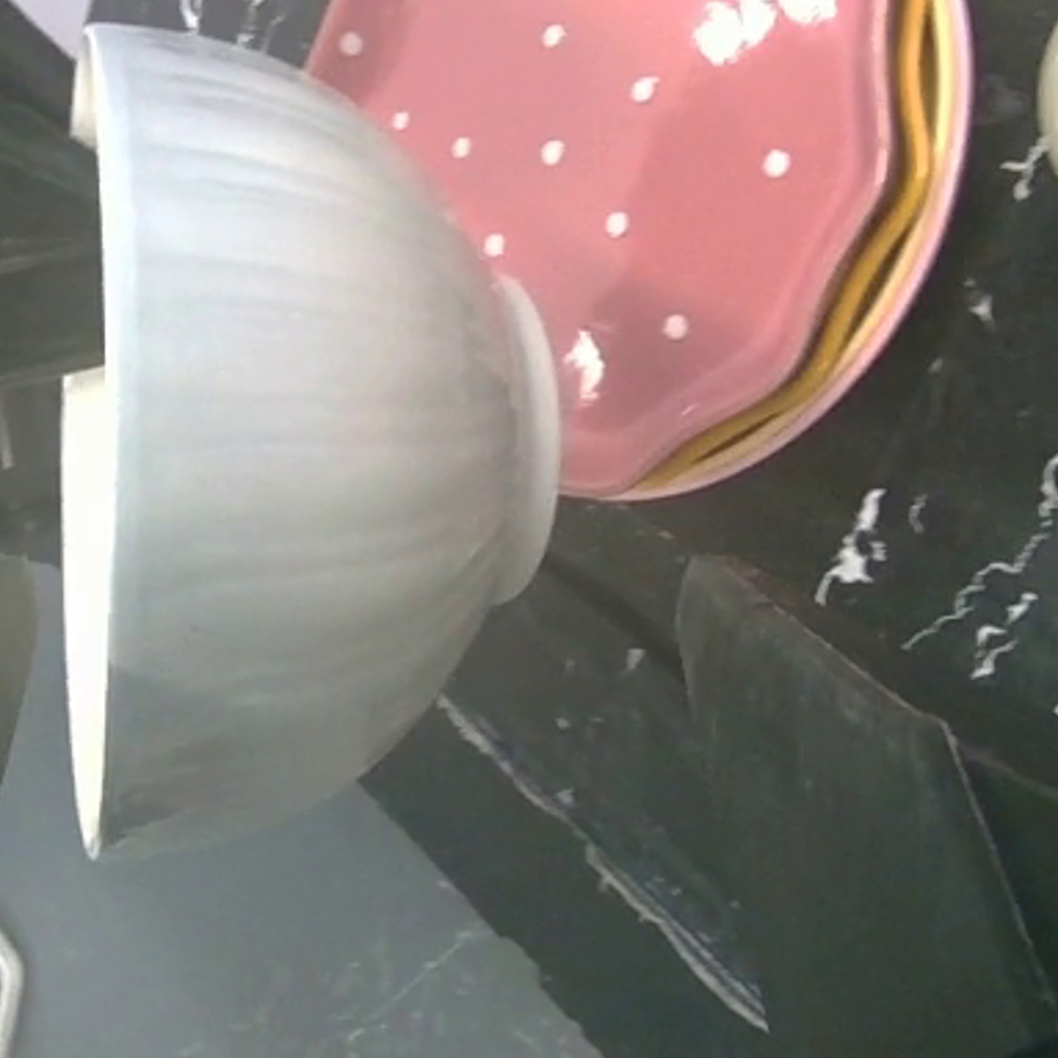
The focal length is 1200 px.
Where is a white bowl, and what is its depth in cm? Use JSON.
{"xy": [308, 421], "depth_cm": 12.9}
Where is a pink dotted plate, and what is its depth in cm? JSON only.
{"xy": [609, 20], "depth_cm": 31.9}
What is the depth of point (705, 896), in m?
0.347
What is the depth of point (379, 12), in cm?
37.5
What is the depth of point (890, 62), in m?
0.265
